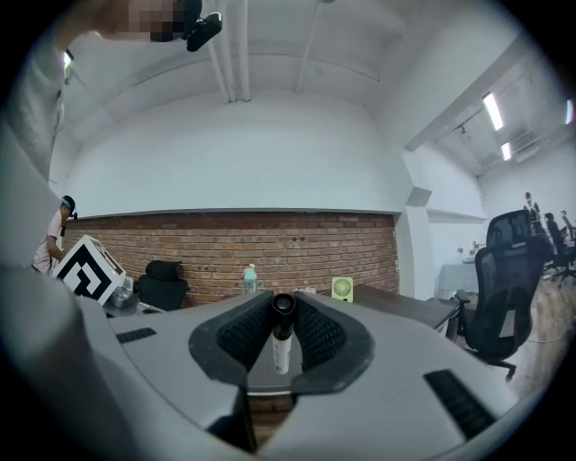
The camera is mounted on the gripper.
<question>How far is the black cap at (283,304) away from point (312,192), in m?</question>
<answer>1.061</answer>
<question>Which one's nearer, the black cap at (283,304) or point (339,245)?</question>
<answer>black cap at (283,304)</answer>
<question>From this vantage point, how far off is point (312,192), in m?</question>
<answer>1.077</answer>
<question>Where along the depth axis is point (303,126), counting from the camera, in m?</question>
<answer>1.215</answer>
